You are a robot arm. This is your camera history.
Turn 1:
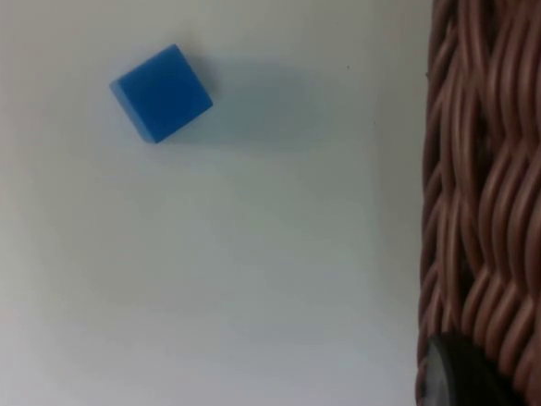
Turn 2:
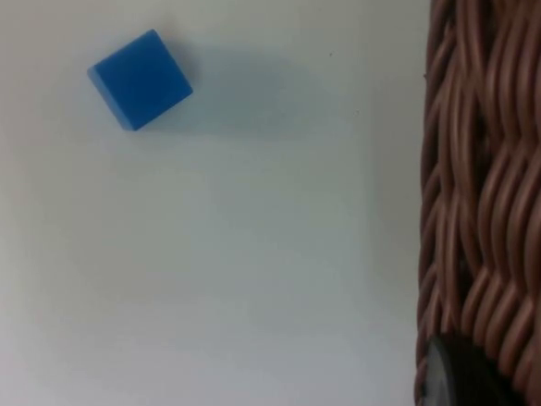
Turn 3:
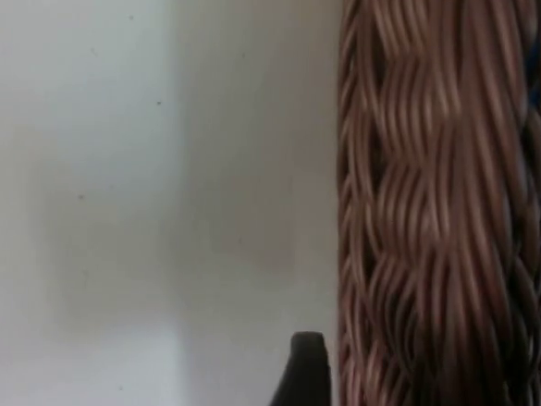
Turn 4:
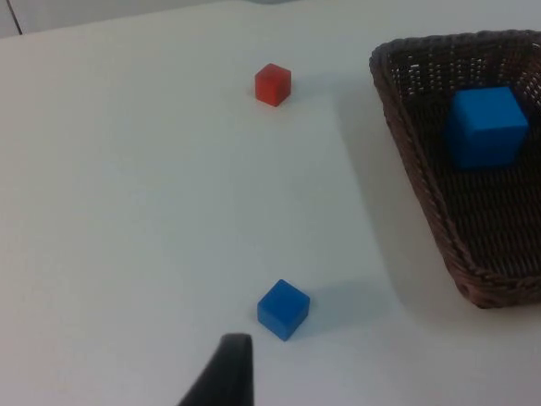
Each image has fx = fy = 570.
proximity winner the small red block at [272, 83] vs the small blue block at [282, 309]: small blue block
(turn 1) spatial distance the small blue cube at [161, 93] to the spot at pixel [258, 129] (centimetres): 5.9
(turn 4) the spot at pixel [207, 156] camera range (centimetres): 55.6
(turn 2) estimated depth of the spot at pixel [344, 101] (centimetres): 30.3
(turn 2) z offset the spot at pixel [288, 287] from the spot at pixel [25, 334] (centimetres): 4.7
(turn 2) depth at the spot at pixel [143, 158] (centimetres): 26.5
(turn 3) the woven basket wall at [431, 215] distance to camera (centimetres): 10.1
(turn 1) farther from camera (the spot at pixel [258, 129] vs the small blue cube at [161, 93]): spot at pixel [258, 129]
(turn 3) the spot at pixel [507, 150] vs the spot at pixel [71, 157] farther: spot at pixel [71, 157]
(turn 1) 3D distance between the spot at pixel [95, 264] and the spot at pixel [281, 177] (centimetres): 10.0
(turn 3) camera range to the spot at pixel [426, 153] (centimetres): 10.2
